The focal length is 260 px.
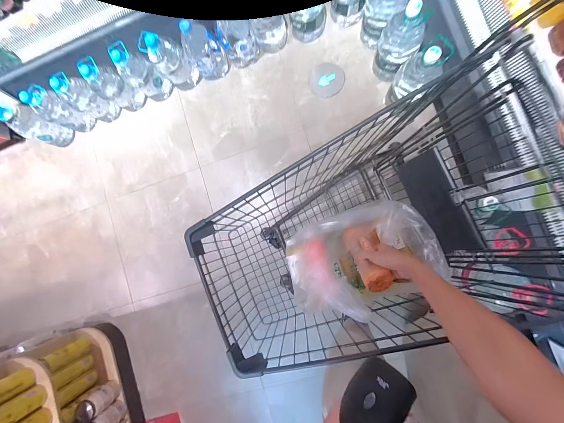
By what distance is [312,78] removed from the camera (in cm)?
128.5

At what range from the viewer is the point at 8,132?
4.240ft

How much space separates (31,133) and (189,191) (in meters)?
0.81

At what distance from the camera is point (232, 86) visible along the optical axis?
1.33 meters

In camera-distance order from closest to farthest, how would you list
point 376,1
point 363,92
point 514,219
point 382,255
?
point 382,255
point 514,219
point 376,1
point 363,92

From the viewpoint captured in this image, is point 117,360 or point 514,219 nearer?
point 514,219

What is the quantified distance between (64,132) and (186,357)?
4.412 feet

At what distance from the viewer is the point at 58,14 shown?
1059mm

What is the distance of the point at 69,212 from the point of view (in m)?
1.38

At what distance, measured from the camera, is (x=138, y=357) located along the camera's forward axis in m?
1.34

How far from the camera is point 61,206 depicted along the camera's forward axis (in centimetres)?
139.9

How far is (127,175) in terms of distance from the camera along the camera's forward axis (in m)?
1.38

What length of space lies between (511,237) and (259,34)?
1325 millimetres

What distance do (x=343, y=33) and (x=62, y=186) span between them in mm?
1651

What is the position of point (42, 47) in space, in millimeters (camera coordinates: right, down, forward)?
(-1064, -728, 1140)

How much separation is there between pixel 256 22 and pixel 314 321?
1274mm

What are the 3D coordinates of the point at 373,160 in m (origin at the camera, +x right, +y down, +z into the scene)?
(0.305, -0.171, 0.858)

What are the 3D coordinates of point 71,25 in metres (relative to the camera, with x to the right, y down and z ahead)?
(-0.915, -0.808, 1.112)

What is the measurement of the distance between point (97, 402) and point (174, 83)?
1.53m

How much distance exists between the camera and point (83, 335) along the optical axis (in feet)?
4.05

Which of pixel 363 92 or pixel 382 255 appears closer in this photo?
pixel 382 255

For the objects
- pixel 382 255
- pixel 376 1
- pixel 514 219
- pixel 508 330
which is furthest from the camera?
pixel 376 1

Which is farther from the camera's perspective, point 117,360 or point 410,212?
point 117,360
